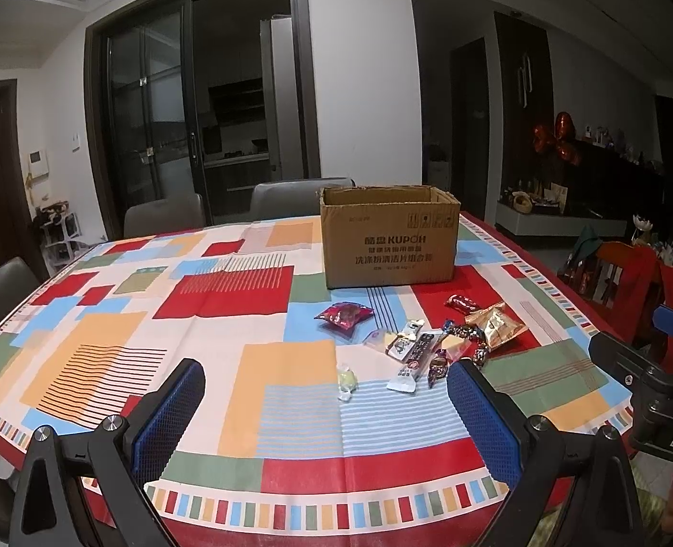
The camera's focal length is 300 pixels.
Pixel (212, 58) nearer to the lens than pixel (337, 116)? Return a boolean. False
Tell me how far into the scene pixel (144, 192) sits, measured from the camera. Round it. Approximately 1.7 metres
What distance separates pixel (328, 493) from the camera? Round it. Approximately 0.2 metres
What's the distance between pixel (337, 116) and pixel (305, 458)? Round it. Approximately 1.6 metres
What's the range from the camera to pixel (229, 150)? Round it. Approximately 3.6 metres
Say which is nearer to the lens: pixel (305, 458) or pixel (481, 163). Pixel (305, 458)
